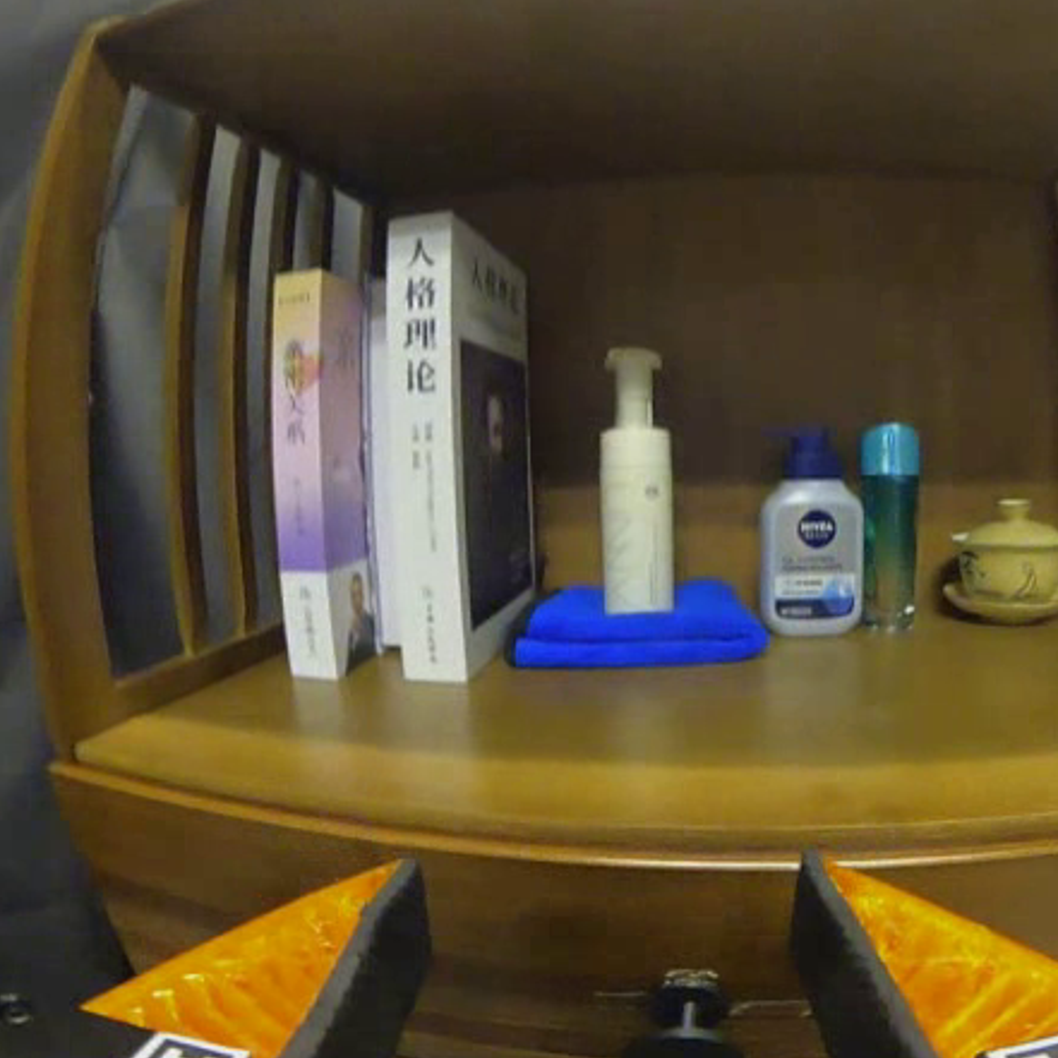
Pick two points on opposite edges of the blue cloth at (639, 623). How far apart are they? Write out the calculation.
Physical size ≈ 11.9 cm
Edges: (525, 629), (755, 618)
Size in the image = √((755 - 525)² + (629 - 618)²) = 230 px
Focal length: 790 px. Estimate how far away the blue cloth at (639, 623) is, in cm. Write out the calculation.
Distance = focal length · physical size / size in the image = 790 · 11.9 / 230 = 40.9 cm
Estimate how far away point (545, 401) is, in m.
0.56
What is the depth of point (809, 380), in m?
0.53
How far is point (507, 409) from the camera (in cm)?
46.2
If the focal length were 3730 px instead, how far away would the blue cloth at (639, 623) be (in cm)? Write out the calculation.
Distance = focal length · physical size / size in the image = 3730 · 11.9 / 230 = 193.0 cm
